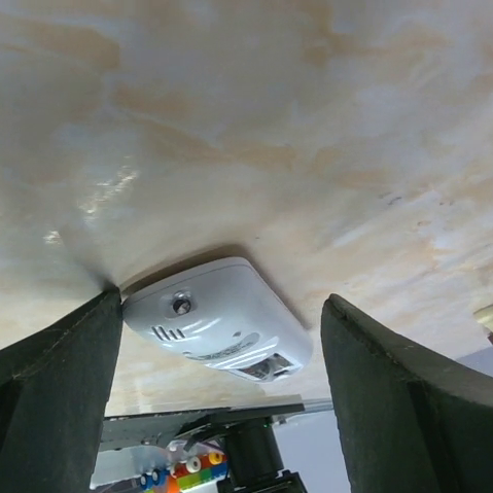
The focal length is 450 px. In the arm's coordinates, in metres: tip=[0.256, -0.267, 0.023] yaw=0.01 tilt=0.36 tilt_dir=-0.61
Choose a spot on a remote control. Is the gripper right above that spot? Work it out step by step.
Remote control: at (216, 324)
Spot straight below the gripper: (217, 304)
Error right in the picture ≈ -0.002 m
Error up in the picture ≈ -0.004 m
Picture right, in the arm's axes = (cos(yaw), sin(yaw)) = (cos(0.01), sin(0.01)) = (1.000, 0.010)
Picture up, in the arm's axes = (-sin(yaw), cos(yaw)) = (-0.010, 1.000)
Move = error right · picture right + error up · picture up = -0.002 · (1.000, 0.010) + (-0.004) · (-0.010, 1.000) = (-0.002, -0.004) m
New position = tip + move = (0.256, -0.267) + (-0.002, -0.004) = (0.254, -0.271) m
Distance to move = √((-0.002)² + (-0.004)²) = 0.004 m
Lined up (within 0.02 m)? 0.004 < 0.02, so yes
